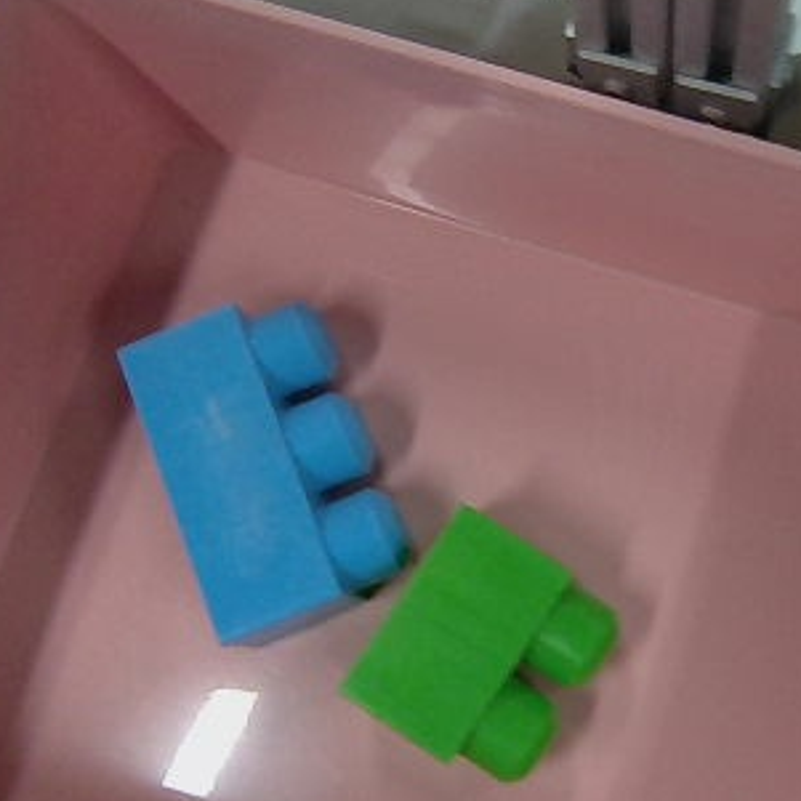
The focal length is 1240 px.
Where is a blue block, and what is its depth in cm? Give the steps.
Pixel: (262, 451)
Endpoints: (208, 314), (322, 612)
Apparent span = sqrt((322 - 208)**2 + (612 - 314)**2) = 319 px
True span ~ 9.5 cm
Depth = focal length * true span / apparent span = 1240 * 9.5 / 319 = 36.9 cm
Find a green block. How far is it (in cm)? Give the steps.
Pixel: (488, 610)
Endpoints: (421, 747), (548, 557)
Apparent span = sqrt((548 - 421)**2 + (747 - 557)**2) = 229 px
True span ~ 6.3 cm
Depth = focal length * true span / apparent span = 1240 * 6.3 / 229 = 34.1 cm
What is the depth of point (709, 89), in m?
0.38
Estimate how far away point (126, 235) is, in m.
0.41
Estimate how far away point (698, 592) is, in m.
0.38
